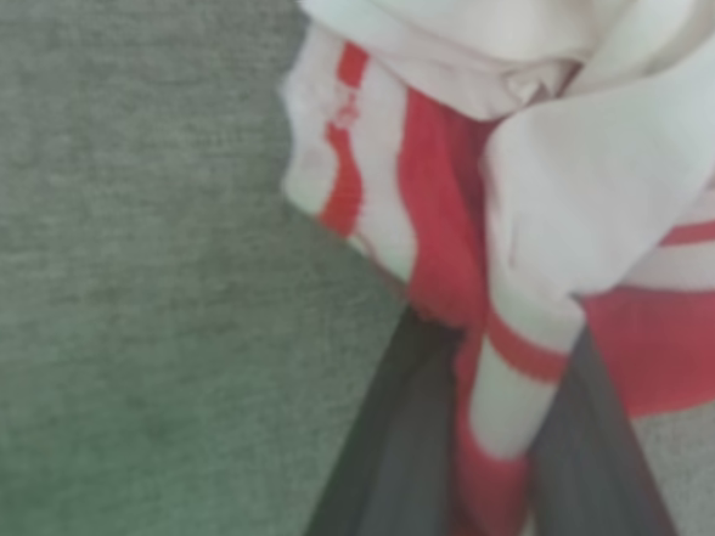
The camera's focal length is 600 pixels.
Query: Estimate, in the real 3D scene, the distance from the spot at (253,418) to the spot at (24,432). Reply in plain English.
Result: It's about 2.7cm.
Query: Guess how far the spot at (24,432) is from the lens. Reply in plain English.
Result: Somewhere near 8.9cm.
Query: How far away from the viewer does the spot at (63,27) sit? Reply in plain English.
Result: 7.5cm, roughly.
Query: Camera distance of the spot at (156,412)? Reply in plain English.
Result: Its depth is about 9.1cm.
